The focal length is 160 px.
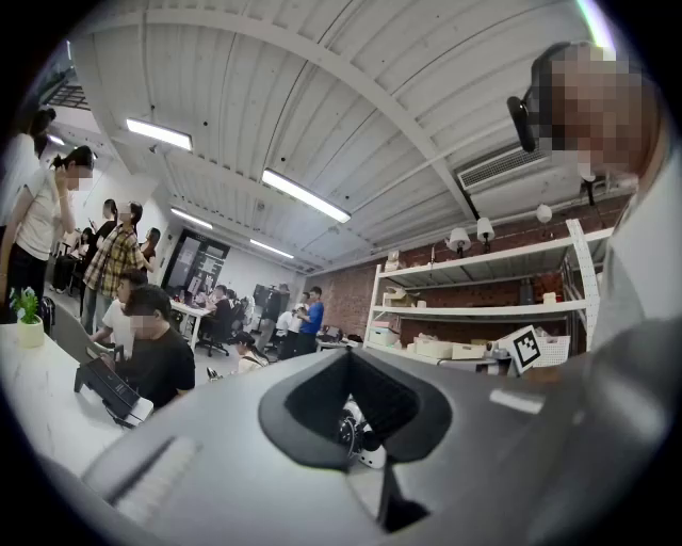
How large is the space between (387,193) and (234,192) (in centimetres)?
273.8

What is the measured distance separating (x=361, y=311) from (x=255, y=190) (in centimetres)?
288.2

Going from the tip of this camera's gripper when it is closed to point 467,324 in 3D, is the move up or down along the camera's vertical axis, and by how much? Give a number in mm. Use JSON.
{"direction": "down", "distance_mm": 548}

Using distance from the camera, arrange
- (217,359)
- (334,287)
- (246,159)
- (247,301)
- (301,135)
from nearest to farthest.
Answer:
(301,135)
(246,159)
(217,359)
(247,301)
(334,287)

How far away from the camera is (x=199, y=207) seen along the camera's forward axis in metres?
3.17

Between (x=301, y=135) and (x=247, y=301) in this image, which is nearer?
(x=301, y=135)

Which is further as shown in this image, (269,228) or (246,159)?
(269,228)

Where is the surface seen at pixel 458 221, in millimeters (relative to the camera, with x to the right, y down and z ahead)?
(1808, -791, 2180)

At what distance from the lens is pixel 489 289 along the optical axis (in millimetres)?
1427

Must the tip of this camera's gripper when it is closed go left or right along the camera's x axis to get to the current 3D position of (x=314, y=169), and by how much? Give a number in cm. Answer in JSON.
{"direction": "left", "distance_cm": 39.3}

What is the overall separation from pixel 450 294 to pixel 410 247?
1.10 m

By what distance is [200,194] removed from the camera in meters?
2.66

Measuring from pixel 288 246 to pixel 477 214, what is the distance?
14.406 feet

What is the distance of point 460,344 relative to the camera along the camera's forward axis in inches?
40.63

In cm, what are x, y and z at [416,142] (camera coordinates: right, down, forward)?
(63.6, -114.5, 113.5)

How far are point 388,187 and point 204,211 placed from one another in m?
4.47

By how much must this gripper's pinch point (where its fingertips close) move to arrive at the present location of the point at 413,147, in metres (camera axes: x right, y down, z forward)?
(0.711, -1.331, 1.239)

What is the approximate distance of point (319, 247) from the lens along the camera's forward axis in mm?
4297

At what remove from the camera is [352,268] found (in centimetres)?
394.9

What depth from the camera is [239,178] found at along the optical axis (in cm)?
209.8

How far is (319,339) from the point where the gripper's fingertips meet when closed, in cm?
313.1

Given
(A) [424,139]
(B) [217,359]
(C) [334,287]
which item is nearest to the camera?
(A) [424,139]

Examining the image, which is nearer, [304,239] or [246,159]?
[246,159]

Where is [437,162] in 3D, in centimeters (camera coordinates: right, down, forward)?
(89.2, -104.2, 124.7)

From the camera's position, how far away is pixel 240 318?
108.86 inches

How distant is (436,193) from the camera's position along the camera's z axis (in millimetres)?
1837

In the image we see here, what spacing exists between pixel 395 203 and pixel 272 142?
184.5cm
